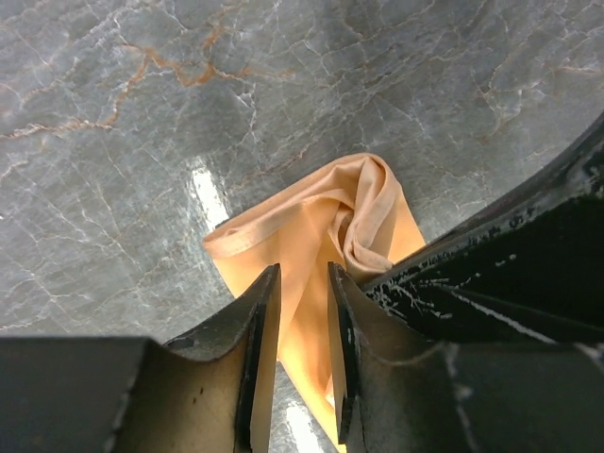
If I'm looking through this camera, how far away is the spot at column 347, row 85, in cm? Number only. 16.6
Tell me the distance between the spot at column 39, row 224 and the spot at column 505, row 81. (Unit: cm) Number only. 23.0
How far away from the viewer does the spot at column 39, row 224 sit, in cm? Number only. 17.6
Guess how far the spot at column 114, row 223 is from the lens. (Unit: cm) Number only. 17.8
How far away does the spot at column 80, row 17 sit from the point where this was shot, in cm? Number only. 15.5
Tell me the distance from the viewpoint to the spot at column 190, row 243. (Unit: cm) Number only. 18.2
